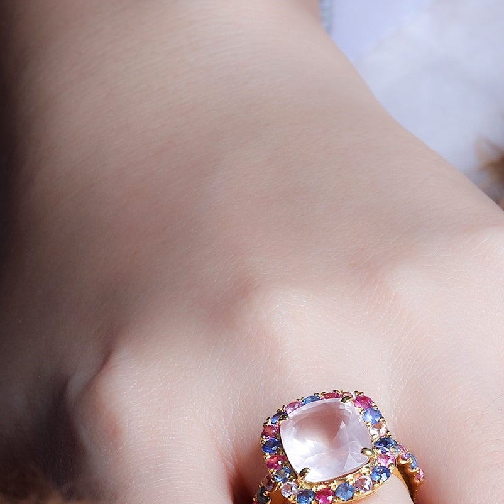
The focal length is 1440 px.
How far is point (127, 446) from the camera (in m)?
0.226
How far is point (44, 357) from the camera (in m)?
0.245
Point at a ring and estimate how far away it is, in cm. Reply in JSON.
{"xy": [326, 455], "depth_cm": 21.8}
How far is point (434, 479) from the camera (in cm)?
22.8
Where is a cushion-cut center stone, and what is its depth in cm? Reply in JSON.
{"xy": [325, 439], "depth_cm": 21.9}
